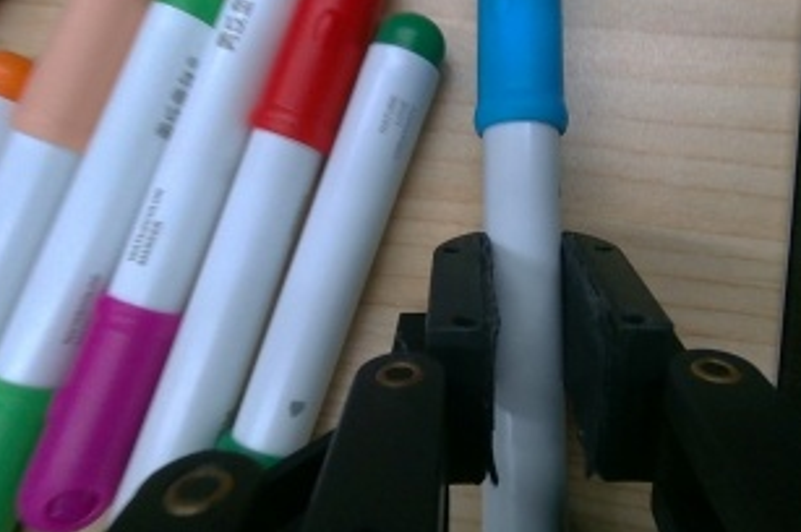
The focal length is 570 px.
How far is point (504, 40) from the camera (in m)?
0.088
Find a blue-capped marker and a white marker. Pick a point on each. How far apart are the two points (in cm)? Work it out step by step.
Blue-capped marker: at (517, 108), depth ≈ 8.6 cm
White marker: at (395, 84), depth ≈ 11.0 cm
Gap across the image ≈ 2.4 cm
Depth gap = 11.0 - 8.6 = 2.4 cm
Total distance = sqrt(gap across the image^2 + depth gap^2) = sqrt(2.4^2 + 2.4^2) = 3.4 cm
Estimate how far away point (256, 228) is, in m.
0.111
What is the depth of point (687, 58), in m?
0.121
